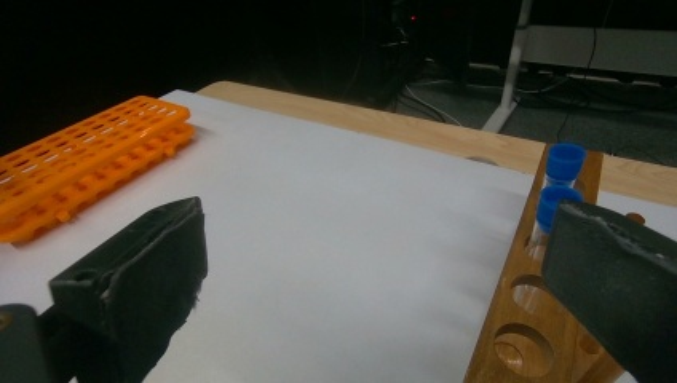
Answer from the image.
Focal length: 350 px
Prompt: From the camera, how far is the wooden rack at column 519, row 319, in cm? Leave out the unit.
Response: 15.0

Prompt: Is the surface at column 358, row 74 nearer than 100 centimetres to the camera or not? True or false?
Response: False

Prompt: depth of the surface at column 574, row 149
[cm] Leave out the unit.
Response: 17.5

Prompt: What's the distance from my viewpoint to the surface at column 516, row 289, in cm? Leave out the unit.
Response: 16.4

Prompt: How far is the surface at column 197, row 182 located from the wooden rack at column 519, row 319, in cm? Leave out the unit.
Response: 36.1

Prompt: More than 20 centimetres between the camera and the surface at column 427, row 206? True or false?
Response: True

